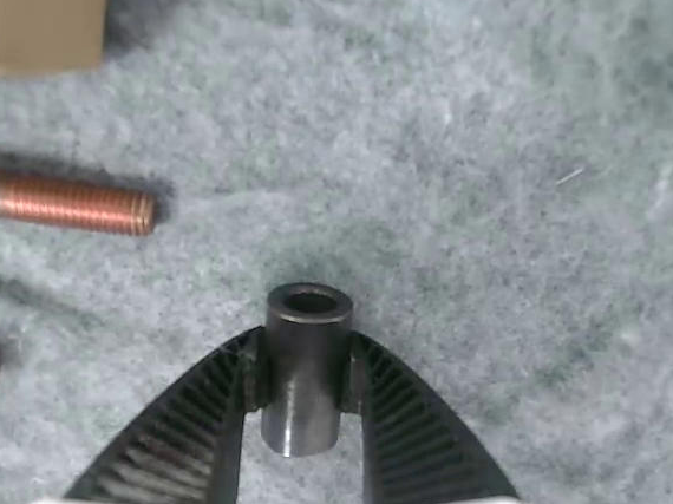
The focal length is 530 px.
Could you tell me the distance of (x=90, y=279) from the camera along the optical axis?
0.12 meters

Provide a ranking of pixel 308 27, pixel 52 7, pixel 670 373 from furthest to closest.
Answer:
pixel 670 373, pixel 308 27, pixel 52 7

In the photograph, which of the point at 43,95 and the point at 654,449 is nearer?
the point at 43,95

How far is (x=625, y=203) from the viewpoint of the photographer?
11.7cm

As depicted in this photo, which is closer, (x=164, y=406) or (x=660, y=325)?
(x=164, y=406)

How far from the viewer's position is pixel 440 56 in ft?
0.36

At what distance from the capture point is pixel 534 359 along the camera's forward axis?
0.13 metres

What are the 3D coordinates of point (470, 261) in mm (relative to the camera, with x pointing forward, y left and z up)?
(120, -30, -2)

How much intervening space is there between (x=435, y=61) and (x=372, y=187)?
0.092ft

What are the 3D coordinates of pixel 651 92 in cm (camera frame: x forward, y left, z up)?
(11.1, -6.5, 3.3)

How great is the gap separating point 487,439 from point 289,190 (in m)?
0.08

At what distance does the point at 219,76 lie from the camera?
109 millimetres

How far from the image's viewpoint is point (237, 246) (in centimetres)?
11.9

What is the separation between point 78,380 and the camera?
0.13m

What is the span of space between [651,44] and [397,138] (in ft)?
0.18

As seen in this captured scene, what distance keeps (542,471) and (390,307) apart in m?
0.06

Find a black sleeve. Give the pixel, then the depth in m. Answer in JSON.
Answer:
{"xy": [307, 379], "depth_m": 0.110}

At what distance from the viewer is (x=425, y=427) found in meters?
0.09
